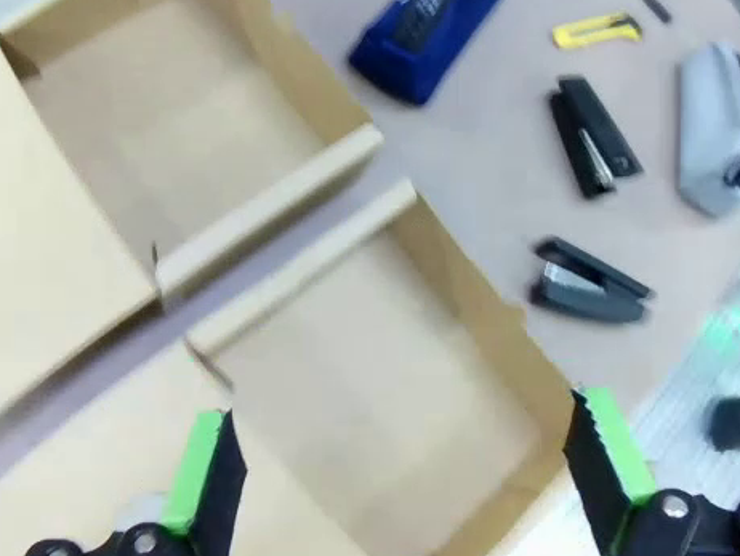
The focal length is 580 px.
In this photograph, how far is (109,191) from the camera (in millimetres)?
408

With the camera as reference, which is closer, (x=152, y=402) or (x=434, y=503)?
(x=152, y=402)

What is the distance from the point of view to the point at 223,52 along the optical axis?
18.17 inches

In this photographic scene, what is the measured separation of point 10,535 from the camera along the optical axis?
246 millimetres

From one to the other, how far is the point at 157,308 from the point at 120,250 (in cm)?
8.8

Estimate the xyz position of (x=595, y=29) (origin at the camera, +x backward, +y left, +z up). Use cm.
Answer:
(-60.1, -26.2, 28.8)

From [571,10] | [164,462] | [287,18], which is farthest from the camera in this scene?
[571,10]

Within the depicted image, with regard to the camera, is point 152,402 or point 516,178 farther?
point 516,178

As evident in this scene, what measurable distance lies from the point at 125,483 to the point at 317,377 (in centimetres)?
17.5

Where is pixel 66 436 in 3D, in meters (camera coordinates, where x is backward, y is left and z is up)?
(-0.275, 0.163, -0.086)

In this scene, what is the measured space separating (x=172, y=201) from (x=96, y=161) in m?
0.070

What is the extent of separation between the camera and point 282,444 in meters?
0.404

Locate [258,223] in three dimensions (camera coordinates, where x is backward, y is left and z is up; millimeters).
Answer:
(-344, 67, 33)

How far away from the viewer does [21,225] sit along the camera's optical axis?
301 millimetres

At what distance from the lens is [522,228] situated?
509 millimetres

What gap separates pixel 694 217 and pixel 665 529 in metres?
0.605

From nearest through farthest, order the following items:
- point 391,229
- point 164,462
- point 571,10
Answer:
1. point 164,462
2. point 391,229
3. point 571,10

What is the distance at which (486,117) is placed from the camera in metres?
0.524

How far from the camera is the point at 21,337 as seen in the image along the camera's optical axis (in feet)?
0.933

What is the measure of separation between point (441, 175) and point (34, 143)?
12.81 inches

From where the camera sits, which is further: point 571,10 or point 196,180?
point 571,10

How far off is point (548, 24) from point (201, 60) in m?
0.375

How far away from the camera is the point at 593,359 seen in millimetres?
502
